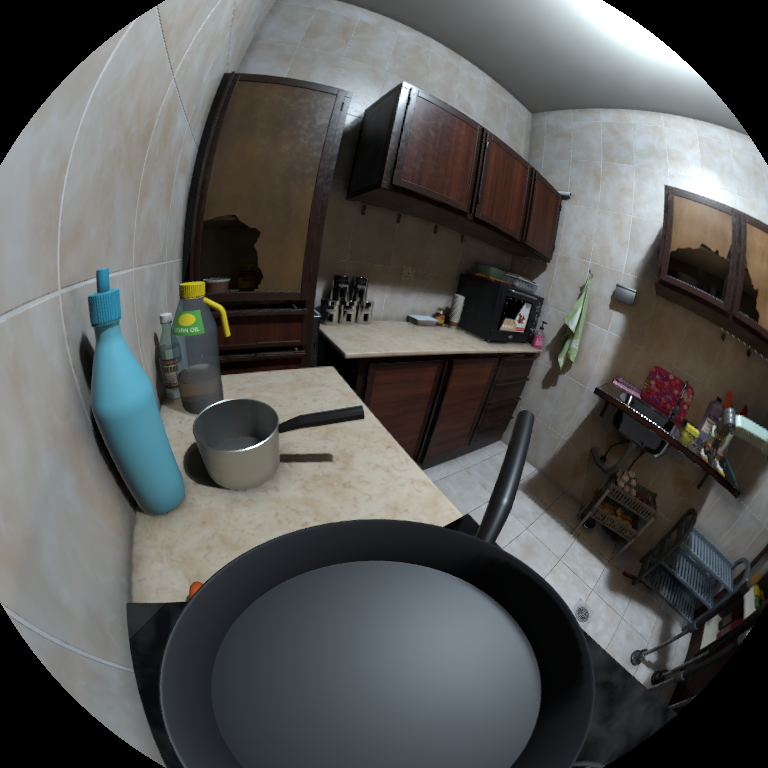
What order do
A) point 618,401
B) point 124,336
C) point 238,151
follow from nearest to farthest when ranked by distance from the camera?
point 124,336, point 238,151, point 618,401

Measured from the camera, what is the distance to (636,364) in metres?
1.085

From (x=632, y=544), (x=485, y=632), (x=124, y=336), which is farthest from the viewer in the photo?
(x=632, y=544)

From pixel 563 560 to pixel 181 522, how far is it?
1714mm

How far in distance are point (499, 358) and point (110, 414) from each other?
1672 mm

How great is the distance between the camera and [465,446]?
68.82 inches

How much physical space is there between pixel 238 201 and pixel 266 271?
27.9 centimetres

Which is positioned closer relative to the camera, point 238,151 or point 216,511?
point 216,511

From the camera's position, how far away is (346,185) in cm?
102.3

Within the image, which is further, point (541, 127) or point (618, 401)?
point (541, 127)

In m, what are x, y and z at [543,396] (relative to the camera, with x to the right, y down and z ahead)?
(1.169, 0.092, 1.711)

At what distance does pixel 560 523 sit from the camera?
1285 mm

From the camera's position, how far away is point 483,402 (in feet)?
5.244

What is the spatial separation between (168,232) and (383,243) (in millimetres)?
1048

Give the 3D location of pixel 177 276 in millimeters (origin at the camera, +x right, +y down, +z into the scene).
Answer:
(-654, -340, 617)

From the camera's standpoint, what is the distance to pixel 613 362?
1.224 metres

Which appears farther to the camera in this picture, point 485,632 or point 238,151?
point 238,151

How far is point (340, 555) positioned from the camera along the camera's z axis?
0.155m

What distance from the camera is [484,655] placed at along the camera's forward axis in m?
0.097

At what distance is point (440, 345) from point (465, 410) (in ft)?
1.688

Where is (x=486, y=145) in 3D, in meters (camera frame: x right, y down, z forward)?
(0.488, -1.135, 0.838)

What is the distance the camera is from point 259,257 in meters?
0.778

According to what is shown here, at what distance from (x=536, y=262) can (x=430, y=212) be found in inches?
41.11
